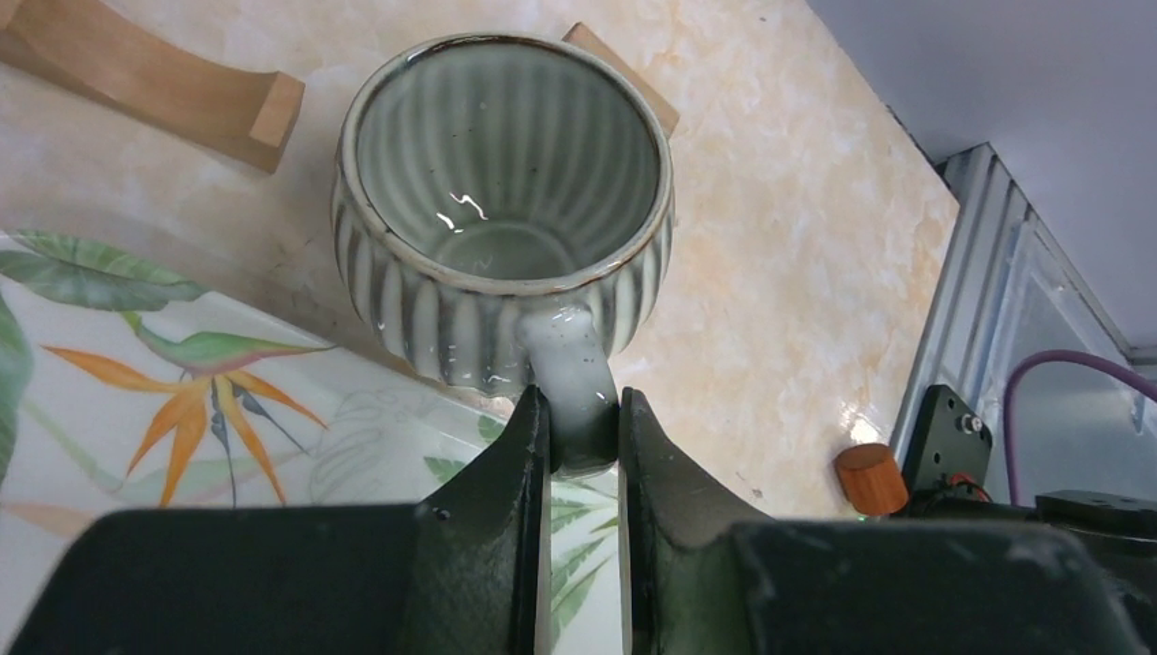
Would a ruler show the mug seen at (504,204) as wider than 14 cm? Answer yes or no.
No

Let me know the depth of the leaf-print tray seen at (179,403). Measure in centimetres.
18 cm

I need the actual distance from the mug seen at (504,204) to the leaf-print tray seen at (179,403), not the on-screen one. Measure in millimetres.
117 mm

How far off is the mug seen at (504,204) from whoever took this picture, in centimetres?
20 cm

